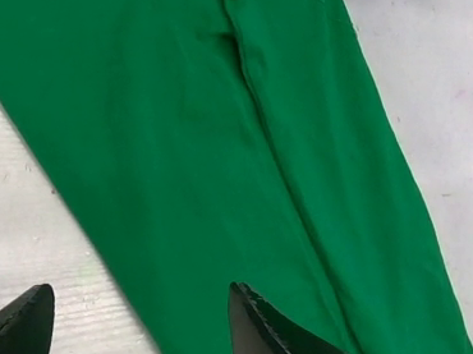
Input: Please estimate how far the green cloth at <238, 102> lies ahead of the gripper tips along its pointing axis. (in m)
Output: It's 0.169 metres.
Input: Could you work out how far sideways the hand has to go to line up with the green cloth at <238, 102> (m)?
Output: 0.051 metres to the right, approximately.
